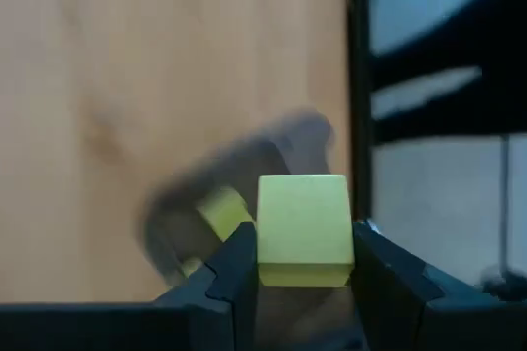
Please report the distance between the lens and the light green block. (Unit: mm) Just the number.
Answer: 97
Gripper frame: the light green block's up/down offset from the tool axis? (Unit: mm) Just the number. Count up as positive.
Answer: 8
